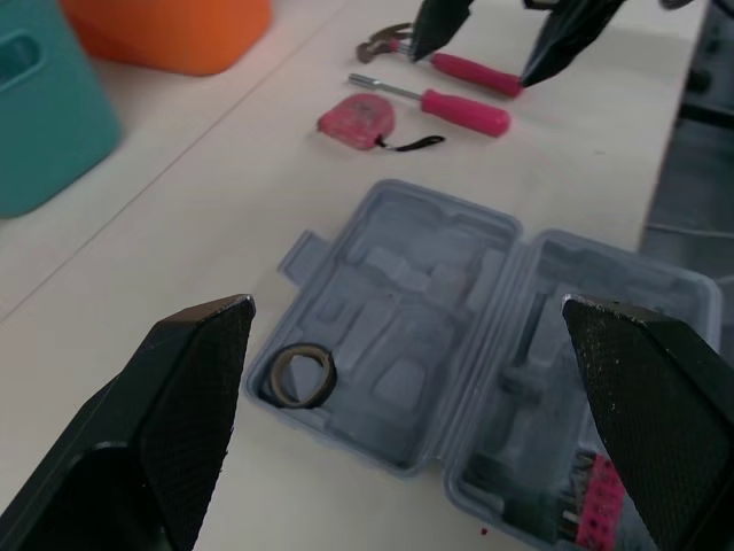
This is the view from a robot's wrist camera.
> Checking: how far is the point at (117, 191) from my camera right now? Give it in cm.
40.2 centimetres
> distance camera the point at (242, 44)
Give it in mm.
488 millimetres
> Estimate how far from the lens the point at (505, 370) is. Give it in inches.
10.8 inches
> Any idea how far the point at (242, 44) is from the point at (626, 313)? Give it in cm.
51.4 centimetres
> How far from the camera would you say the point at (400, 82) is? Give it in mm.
464 millimetres
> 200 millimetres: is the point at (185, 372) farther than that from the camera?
no
